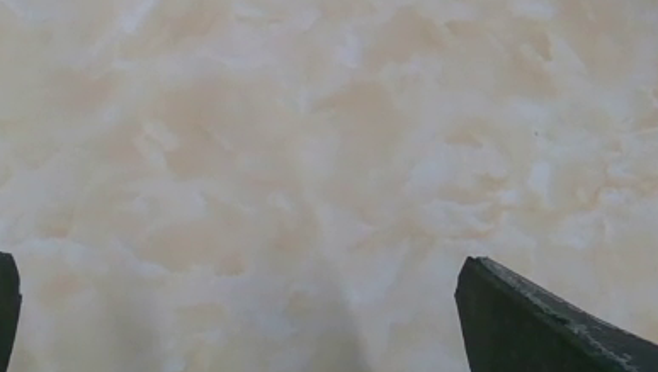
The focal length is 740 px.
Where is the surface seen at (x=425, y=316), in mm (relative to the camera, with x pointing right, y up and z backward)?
(28, -39, -224)

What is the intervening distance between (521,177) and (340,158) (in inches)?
2.37

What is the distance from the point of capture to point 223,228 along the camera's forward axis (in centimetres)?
23.4

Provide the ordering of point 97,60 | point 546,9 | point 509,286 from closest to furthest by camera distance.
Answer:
point 509,286, point 97,60, point 546,9

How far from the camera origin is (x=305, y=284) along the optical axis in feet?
0.742

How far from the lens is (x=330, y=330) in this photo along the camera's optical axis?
219 millimetres

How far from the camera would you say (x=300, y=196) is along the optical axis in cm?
24.3

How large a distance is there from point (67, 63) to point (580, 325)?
8.49 inches

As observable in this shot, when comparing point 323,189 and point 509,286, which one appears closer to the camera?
point 509,286

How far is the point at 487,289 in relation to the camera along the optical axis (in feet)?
0.447

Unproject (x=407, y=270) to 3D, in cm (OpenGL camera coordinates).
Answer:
(2.4, -2.6, -23.2)

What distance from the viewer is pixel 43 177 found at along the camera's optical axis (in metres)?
0.239

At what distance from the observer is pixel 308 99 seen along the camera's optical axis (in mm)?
264

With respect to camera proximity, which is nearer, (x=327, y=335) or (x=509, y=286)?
(x=509, y=286)

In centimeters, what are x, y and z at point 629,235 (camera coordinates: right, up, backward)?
(9.5, -1.6, -24.4)

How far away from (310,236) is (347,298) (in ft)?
0.077

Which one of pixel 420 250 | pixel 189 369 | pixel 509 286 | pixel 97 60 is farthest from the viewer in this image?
pixel 97 60

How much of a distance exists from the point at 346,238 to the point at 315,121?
0.154 ft

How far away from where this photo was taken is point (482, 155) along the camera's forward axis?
0.841ft

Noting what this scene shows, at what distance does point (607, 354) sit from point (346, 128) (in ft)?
0.551

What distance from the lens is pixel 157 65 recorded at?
0.268 meters

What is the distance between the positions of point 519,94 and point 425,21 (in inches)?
1.84

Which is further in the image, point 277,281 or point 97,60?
point 97,60
